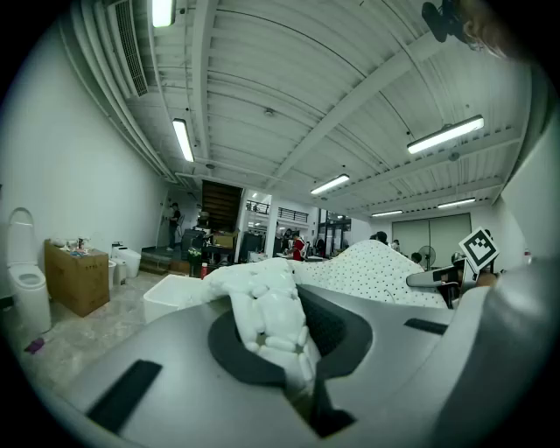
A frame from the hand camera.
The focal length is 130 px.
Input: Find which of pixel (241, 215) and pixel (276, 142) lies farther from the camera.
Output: From the camera's viewpoint, the farther of pixel (241, 215) and pixel (276, 142) is pixel (241, 215).
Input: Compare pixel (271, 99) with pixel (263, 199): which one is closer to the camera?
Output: Of pixel (271, 99) and pixel (263, 199), the one in front from the camera's view is pixel (271, 99).
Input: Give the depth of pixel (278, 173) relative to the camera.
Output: The scene depth at pixel (278, 173) is 3.03m.
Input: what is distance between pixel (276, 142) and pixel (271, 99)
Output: The distance from pixel (276, 142) to pixel (271, 99) is 0.85m.
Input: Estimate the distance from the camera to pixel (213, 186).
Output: The estimated depth of pixel (213, 186) from the camera is 3.83m.
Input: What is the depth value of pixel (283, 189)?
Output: Seen from the camera, pixel (283, 189) lies at a depth of 4.12m.
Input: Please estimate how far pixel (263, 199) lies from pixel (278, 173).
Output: The straight-line distance between pixel (263, 199) and pixel (278, 173) is 1.46m.
